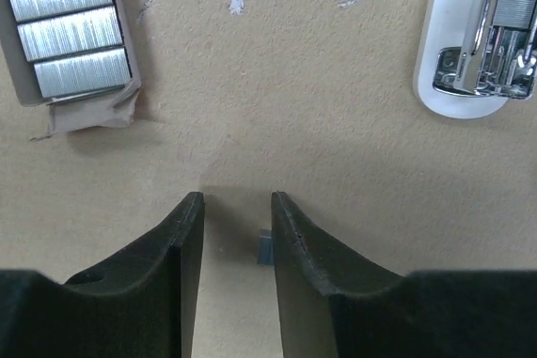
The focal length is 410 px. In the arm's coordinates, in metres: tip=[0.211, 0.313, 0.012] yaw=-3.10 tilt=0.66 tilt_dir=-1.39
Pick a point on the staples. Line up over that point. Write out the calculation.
Staples: at (67, 35)
Where the gripper would land: (238, 196)
Offset right in the image ≈ -0.056 m
Offset up in the image ≈ 0.058 m
Image right, in the arm's axes = (cos(yaw), sin(yaw)) = (cos(-3.10), sin(-3.10)) = (-0.999, -0.042)
Image up, in the arm's axes = (-sin(yaw), cos(yaw)) = (0.042, -0.999)
Move = offset right * image right + offset up * image up = -0.056 * (-0.999, -0.042) + 0.058 * (0.042, -0.999) = (0.058, -0.056) m
Target = tip + move = (0.211, 0.313) + (0.058, -0.056) = (0.269, 0.257) m
Distance to move = sqrt(0.058^2 + (-0.056)^2) = 0.081 m
Lined up to begin with (within 0.02 m)? 0.081 >= 0.02, so no
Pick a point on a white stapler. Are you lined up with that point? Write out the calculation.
White stapler: at (494, 16)
Where the gripper would land: (238, 196)
Offset right in the image ≈ 0.069 m
Offset up in the image ≈ 0.061 m
Image right, in the arm's axes = (cos(yaw), sin(yaw)) = (cos(-3.10), sin(-3.10)) = (-0.999, -0.042)
Image up, in the arm's axes = (-sin(yaw), cos(yaw)) = (0.042, -0.999)
Move = offset right * image right + offset up * image up = 0.069 * (-0.999, -0.042) + 0.061 * (0.042, -0.999) = (-0.066, -0.064) m
Target = tip + move = (0.211, 0.313) + (-0.066, -0.064) = (0.145, 0.249) m
Distance to move = sqrt((-0.066)^2 + (-0.064)^2) = 0.092 m
Lined up (within 0.02 m)? 0.092 >= 0.02, so no
